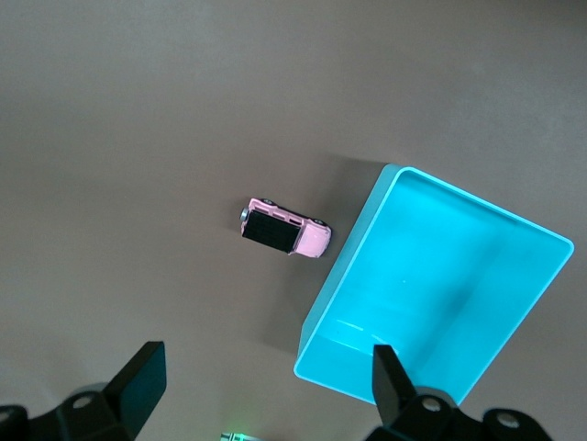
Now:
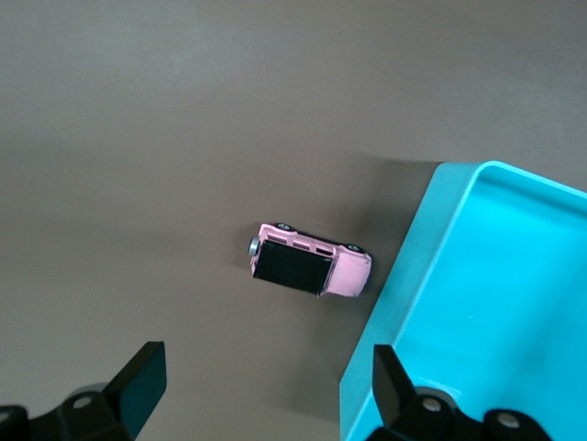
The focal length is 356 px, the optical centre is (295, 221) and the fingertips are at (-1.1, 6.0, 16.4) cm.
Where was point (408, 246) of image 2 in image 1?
[358, 223]
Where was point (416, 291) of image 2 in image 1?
[352, 256]
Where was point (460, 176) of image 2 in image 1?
[391, 176]
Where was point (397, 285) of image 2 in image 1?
[346, 251]
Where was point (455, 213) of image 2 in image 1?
[381, 202]
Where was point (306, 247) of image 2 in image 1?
[282, 218]
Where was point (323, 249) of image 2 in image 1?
[294, 220]
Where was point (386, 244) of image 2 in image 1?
[343, 221]
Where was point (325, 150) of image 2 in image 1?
[302, 147]
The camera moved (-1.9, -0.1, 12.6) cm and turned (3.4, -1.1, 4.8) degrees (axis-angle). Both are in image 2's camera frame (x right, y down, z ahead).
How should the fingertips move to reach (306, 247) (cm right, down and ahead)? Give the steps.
Same point in image 1: (282, 218)
Lens distortion: small, but the point shifts too little to triangulate reliably
Estimated depth ≈ 34.7 cm
Right of the camera = (x - centre x) * depth / focal length = (306 - 295) * 34.7 / 356 = 1.1 cm
Down from the camera = (y - centre y) * depth / focal length = (247 - 221) * 34.7 / 356 = 2.5 cm
Offset = (right, down, depth) - fingertips = (1.1, 2.5, 34.7) - (-1.1, 6.0, 16.4) = (2.2, -3.5, 18.3) cm
If I closed now, would that point be between the fingertips? no
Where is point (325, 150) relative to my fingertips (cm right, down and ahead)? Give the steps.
Same point in image 1: (302, 147)
Lens distortion: small
With the camera's turn undone = (302, 147) rotated by (-3.4, 1.1, -4.8) degrees = (303, 168)
Disparity in x = 303 - 325 = -22 px
Pixels from centre = 303 - 295 = 8 px
Depth = (focal length * move right - pixels from centre * move ahead) / disparity = (356 * (-1.9) - 8 * 12.6) / (-22) = (-676.4 - 100.8) / (-22) = -777.2 / (-22) = 35.3 cm
Right of the camera = (x - centre x) * depth / focal length = (325 - 295) * 35.3 / 356 = 3.0 cm
Down from the camera = (y - centre y) * depth / focal length = (150 - 221) * 35.3 / 356 = -7.0 cm
Offset = (right, down, depth) - fingertips = (3.0, -7.0, 35.3) - (-1.1, 6.0, 16.4) = (4.1, -13.0, 18.9) cm
If I closed now, would that point be between the fingertips? no
